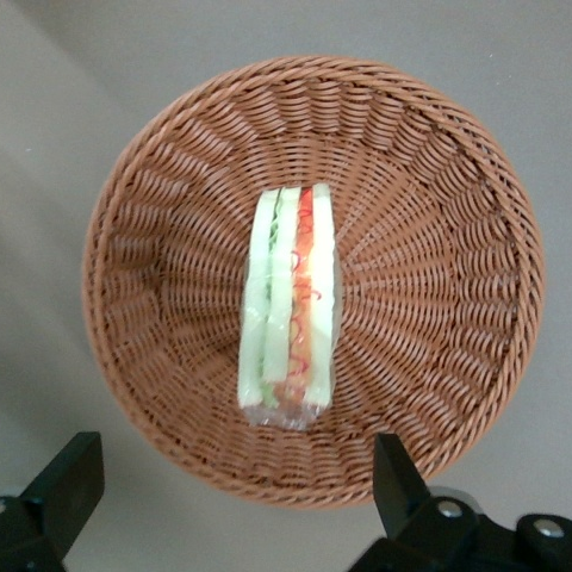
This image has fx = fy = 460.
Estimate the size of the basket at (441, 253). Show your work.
True size ≈ 28.9 cm
Edge pixels: (84, 282), (542, 282)
Apparent size = 542 − 84 = 458 px
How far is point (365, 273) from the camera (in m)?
0.323
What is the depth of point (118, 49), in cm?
32.6
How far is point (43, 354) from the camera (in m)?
0.368
